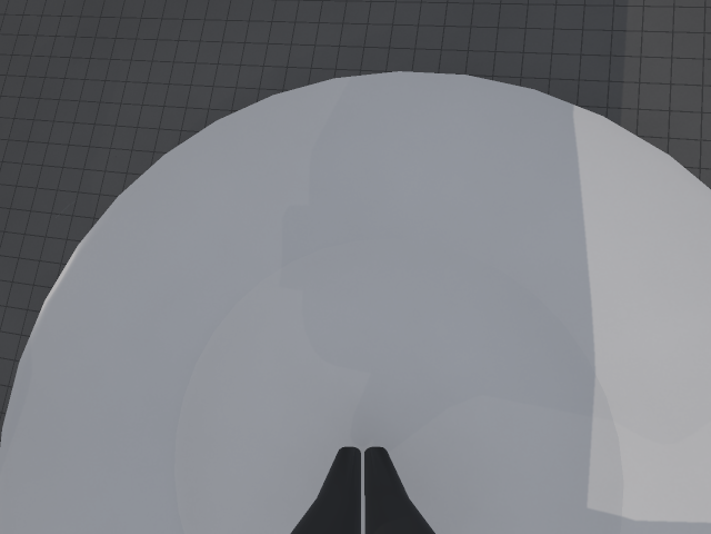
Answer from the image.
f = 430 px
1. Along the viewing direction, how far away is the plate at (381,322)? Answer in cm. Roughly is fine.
14
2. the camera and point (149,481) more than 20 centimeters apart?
No.
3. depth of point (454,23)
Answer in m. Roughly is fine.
0.16
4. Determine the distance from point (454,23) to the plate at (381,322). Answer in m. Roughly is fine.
0.11
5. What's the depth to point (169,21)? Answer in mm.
173
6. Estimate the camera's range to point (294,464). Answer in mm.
134
